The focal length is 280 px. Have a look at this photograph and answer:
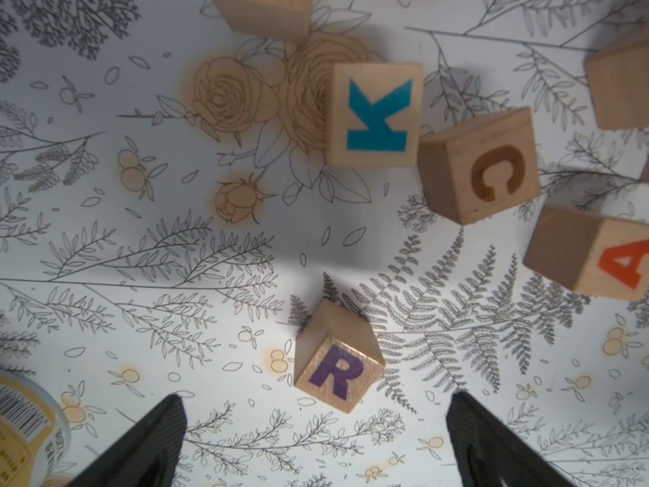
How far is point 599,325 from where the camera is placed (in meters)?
0.157

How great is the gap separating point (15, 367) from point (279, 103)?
0.185 meters

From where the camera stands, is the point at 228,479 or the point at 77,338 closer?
the point at 77,338

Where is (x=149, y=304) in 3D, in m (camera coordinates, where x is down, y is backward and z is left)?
(0.028, -0.136, 0.087)

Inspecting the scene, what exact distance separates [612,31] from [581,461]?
0.223 m

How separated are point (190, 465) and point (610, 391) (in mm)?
250

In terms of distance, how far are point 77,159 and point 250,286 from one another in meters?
0.089

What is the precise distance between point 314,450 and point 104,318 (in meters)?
0.136

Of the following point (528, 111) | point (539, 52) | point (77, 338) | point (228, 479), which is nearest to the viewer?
point (528, 111)

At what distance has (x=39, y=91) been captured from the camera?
10.9 centimetres

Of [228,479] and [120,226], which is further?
[228,479]

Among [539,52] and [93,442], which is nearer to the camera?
[539,52]

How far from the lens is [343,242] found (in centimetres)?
13.5

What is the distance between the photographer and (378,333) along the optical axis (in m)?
0.149

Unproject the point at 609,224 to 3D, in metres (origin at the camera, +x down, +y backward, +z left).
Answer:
(-0.007, -0.109, -0.105)

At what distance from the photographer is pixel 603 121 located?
4.89 inches

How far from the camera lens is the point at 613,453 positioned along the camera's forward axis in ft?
0.603

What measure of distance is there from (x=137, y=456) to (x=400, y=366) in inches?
4.86

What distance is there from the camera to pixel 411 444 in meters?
0.172

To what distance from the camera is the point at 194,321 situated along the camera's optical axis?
0.461 feet

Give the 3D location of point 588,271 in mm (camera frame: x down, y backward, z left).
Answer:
(10, -114, -102)

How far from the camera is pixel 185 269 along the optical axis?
13.3 centimetres

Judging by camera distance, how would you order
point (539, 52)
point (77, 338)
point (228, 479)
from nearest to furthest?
point (539, 52)
point (77, 338)
point (228, 479)
